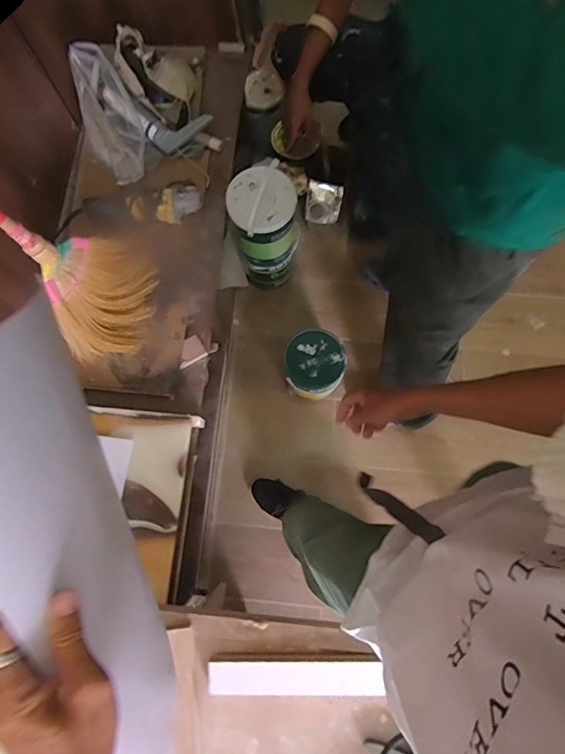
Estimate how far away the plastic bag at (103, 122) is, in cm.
106.4
